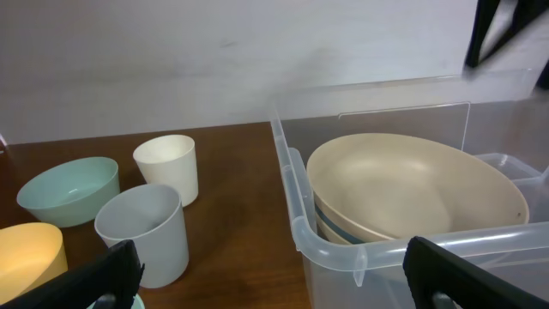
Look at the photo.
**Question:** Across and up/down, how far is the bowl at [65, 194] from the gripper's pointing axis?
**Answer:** Left by 315mm, then down by 162mm

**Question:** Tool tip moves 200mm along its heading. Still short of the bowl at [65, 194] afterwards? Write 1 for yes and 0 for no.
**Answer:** 1

